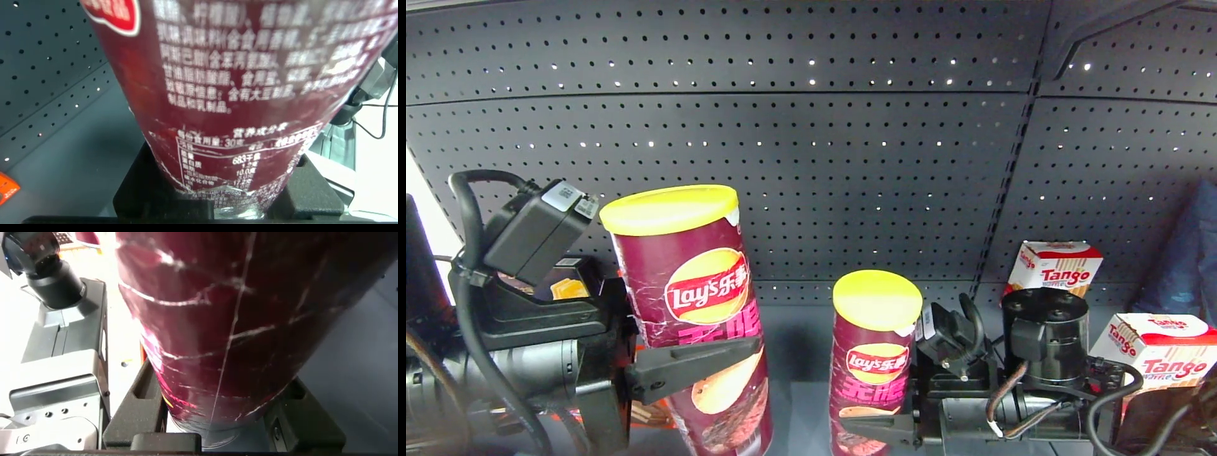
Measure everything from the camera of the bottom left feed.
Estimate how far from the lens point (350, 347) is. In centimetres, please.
Looks like 22 centimetres.
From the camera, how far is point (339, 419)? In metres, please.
Its depth is about 0.18 metres.
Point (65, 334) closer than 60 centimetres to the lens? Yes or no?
yes
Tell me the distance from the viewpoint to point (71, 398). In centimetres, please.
Its depth is about 33 centimetres.
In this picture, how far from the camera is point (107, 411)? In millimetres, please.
Roughly 330 millimetres from the viewpoint.
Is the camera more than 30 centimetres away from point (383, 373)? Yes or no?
no
